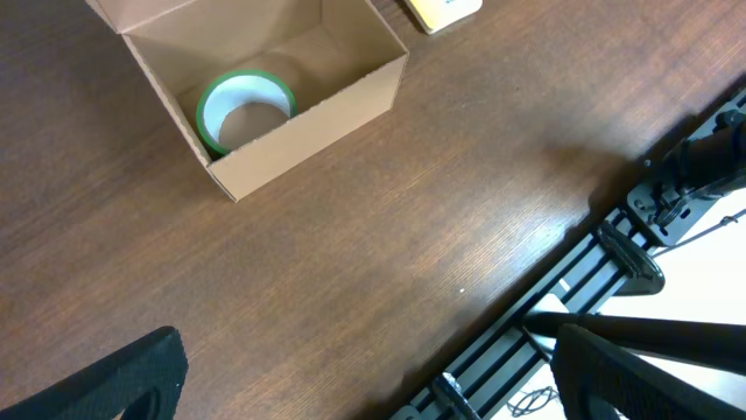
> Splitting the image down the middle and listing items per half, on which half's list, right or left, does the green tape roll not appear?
right
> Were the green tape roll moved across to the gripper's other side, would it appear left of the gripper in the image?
no
